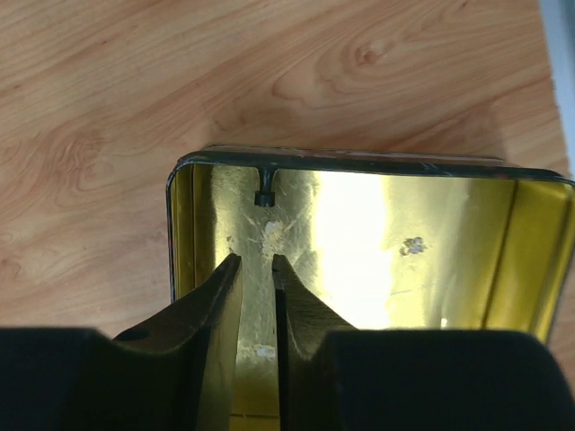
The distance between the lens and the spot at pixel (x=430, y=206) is 21.1 cm.
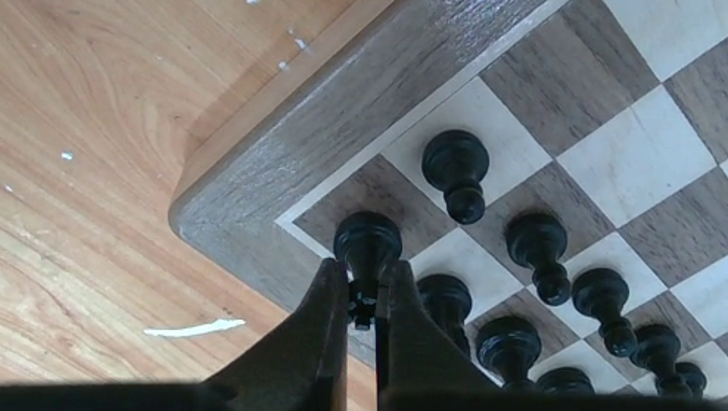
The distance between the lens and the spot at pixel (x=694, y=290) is 17.9 cm.
